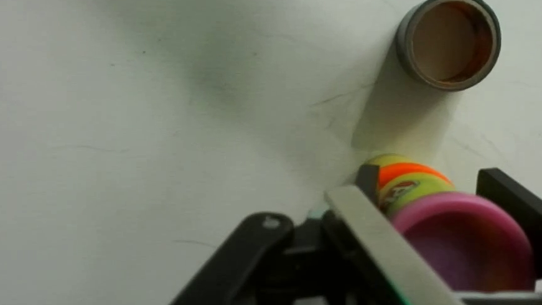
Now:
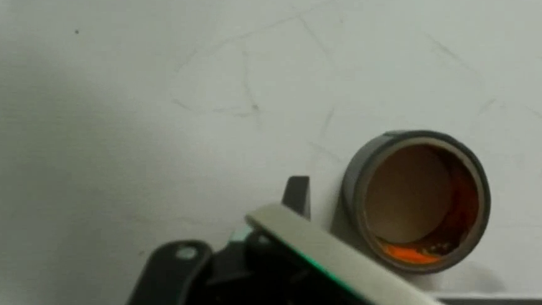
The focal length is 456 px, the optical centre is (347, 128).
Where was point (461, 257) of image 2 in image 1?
[473, 83]
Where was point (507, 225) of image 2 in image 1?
[511, 80]
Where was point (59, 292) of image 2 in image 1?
[201, 71]
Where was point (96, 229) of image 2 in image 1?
[229, 33]
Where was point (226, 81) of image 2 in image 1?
out of view
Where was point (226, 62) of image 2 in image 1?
out of view
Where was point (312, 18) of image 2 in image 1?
out of view
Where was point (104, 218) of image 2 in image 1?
[234, 26]
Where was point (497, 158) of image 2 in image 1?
[513, 29]
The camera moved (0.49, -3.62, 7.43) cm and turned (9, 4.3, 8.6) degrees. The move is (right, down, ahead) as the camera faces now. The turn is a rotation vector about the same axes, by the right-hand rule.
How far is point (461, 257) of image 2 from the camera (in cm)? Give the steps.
Match in image 1: (473, 83)
Lens distortion: small
Without the rotation = (473, 83) rotated by (-9, -4.3, -8.6) degrees = (434, 139)
Shift in y = 139 - 257 = -118 px
Pixels from centre = 139 - 128 = 11 px
Depth = (focal length * move down - pixels from centre * move ahead) / shift = (456 * (-3.62) - 11 * 7.43) / (-118) = (-1650.72 - 81.73) / (-118) = -1732.45 / (-118) = 14.7 cm
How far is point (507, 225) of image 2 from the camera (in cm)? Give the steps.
Match in image 1: (511, 80)
Lens distortion: small
Without the rotation = (511, 80) rotated by (-9, -4.3, -8.6) degrees = (469, 131)
Shift in y = 131 - 225 = -94 px
Pixels from centre = 131 - 128 = 3 px
Depth = (focal length * move down - pixels from centre * move ahead) / shift = (456 * (-3.62) - 3 * 7.43) / (-94) = (-1650.72 - 22.29) / (-94) = -1673.01 / (-94) = 17.8 cm
